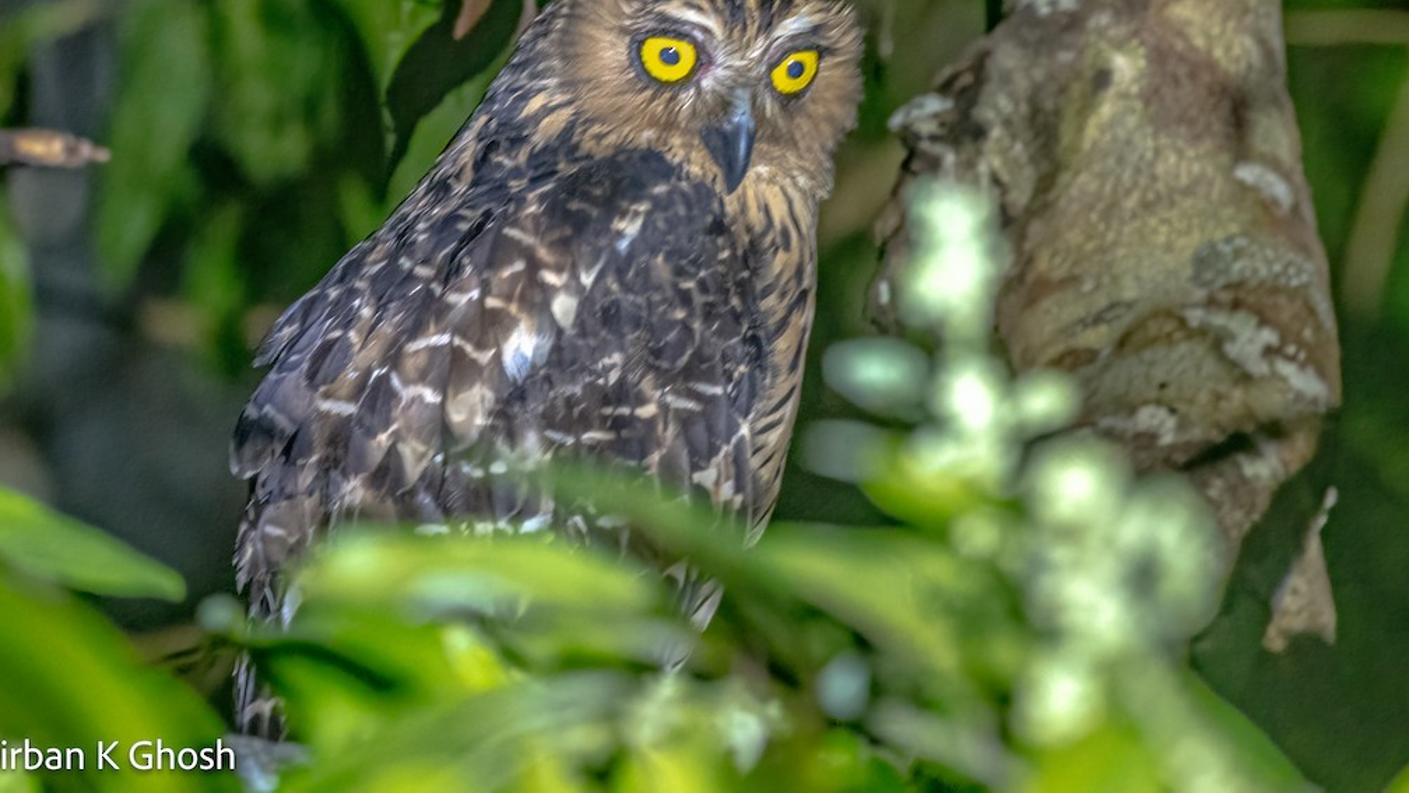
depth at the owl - 36 in
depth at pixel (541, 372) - 36 in
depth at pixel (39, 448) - 52 in
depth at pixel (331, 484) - 36 in
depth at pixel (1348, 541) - 44 in
